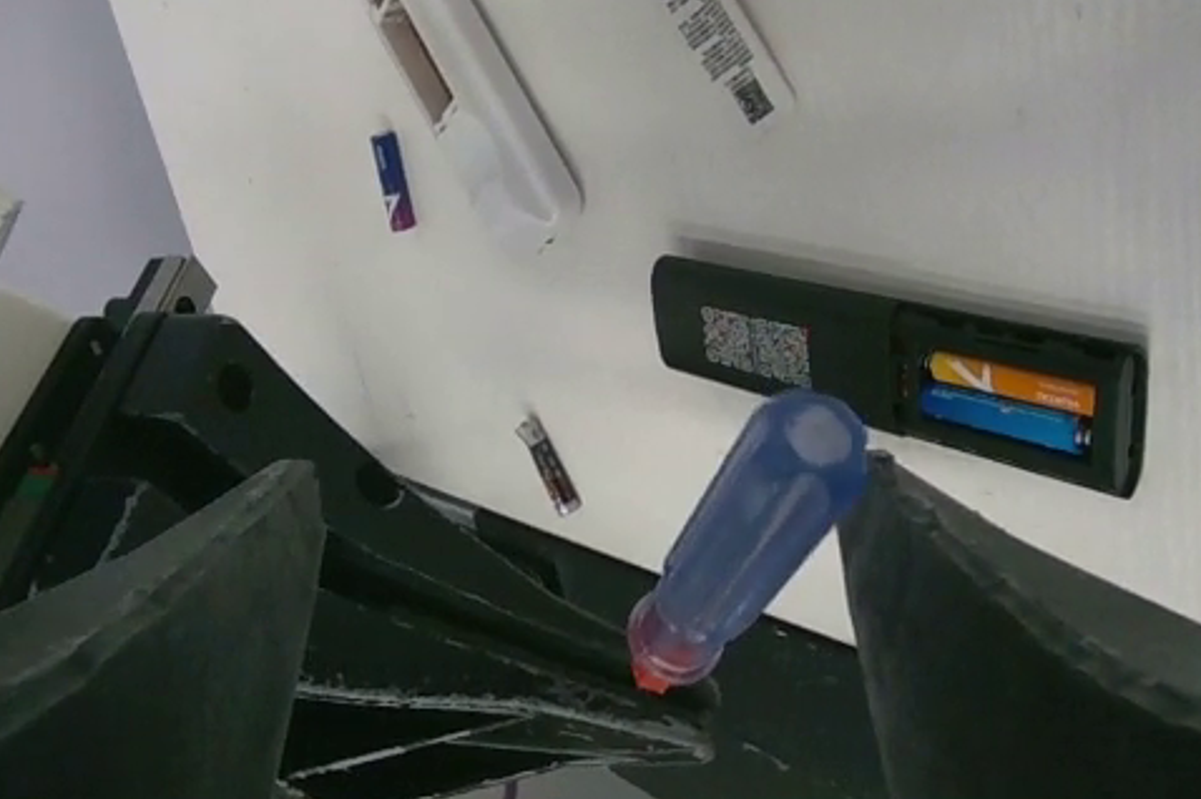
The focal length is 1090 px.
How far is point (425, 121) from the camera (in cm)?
44.6
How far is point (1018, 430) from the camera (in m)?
0.267
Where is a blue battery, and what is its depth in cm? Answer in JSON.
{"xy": [963, 408], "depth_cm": 27.7}
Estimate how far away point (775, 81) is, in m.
0.298
